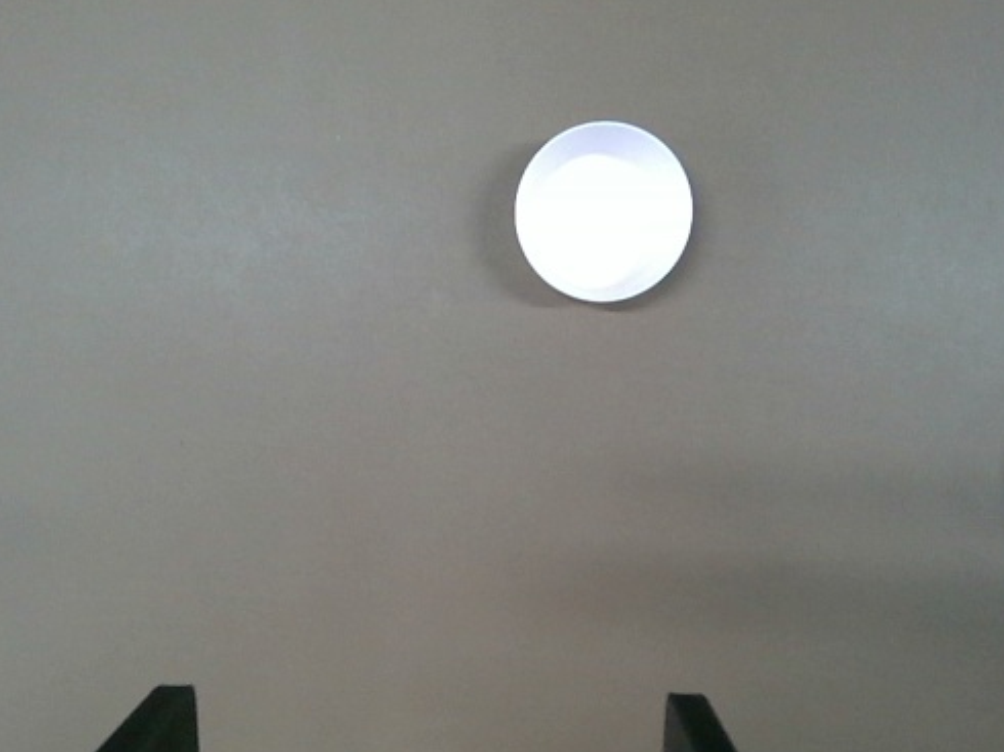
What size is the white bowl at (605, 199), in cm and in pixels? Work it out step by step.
True size ~ 12.2 cm
Opposite edges: (563, 292), (642, 132)
Size in pixels = sqrt((642 - 563)**2 + (292 - 132)**2) = 178 px
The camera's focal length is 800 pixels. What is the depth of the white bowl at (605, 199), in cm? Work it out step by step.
Depth = focal length * true size / size in pixels = 800 * 12.2 / 178 = 54.8 cm
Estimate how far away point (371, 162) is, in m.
0.58
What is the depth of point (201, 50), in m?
0.57
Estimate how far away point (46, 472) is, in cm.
61.5
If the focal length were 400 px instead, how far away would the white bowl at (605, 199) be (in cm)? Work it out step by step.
Depth = focal length * true size / size in pixels = 400 * 12.2 / 178 = 27.4 cm
